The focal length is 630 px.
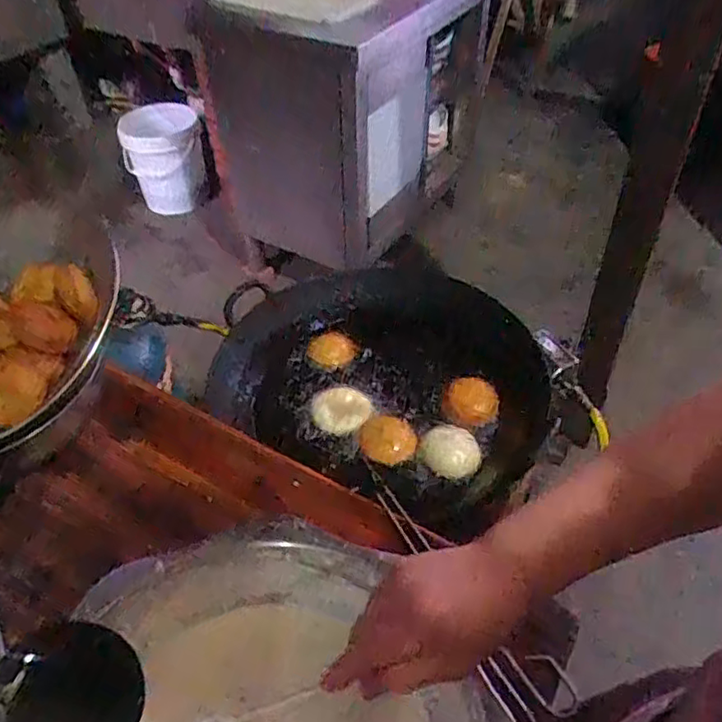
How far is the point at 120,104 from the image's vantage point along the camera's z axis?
2.265 m

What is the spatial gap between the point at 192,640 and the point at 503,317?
676 mm

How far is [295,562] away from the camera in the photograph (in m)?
0.540

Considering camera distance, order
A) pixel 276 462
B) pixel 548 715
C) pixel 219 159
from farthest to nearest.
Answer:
pixel 219 159
pixel 276 462
pixel 548 715

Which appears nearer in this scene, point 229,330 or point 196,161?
point 229,330

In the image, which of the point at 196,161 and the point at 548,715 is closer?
the point at 548,715

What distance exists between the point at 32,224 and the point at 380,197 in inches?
45.01

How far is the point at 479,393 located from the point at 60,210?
1746 mm

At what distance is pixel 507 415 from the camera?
90.4cm

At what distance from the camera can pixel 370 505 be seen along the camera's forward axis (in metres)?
0.667

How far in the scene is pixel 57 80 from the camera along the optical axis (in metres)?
2.109

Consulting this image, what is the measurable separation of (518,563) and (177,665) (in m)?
0.327

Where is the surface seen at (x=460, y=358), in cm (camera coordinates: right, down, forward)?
(16.8, -0.5, 106.3)

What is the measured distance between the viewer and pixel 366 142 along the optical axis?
62.76 inches

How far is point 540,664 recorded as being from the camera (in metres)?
0.546

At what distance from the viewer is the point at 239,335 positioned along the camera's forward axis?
37.77 inches

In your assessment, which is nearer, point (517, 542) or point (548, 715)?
point (517, 542)

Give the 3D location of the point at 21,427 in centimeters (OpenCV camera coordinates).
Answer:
(-35.5, 6.9, 66.1)

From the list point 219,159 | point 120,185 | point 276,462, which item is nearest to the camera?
point 276,462

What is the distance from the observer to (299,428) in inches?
34.90

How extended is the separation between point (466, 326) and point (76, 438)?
605 millimetres

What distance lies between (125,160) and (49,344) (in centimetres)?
177.9

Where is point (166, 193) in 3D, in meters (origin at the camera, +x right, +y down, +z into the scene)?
(-0.692, -0.595, 2.248)
